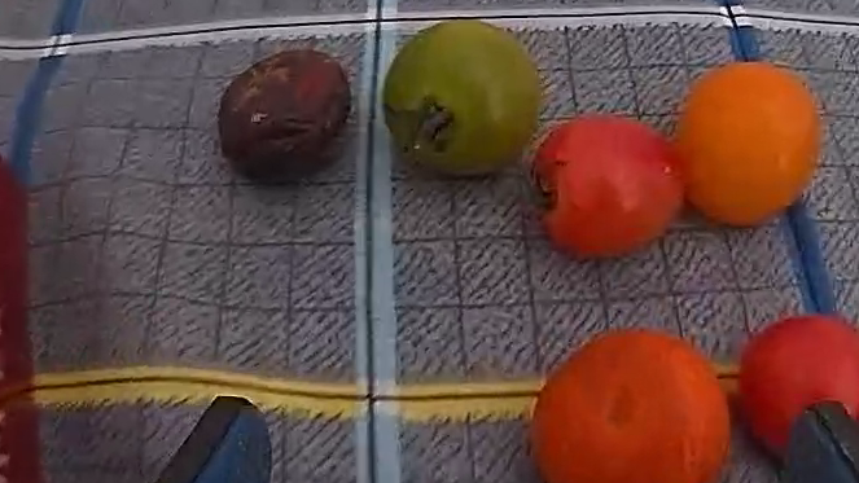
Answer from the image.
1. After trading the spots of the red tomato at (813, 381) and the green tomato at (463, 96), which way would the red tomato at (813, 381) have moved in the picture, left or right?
Left
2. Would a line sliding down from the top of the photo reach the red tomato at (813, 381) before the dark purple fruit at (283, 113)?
No
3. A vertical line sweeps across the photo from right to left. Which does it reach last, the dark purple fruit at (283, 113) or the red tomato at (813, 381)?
The dark purple fruit
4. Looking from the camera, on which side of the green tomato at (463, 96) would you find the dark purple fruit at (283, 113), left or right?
Left
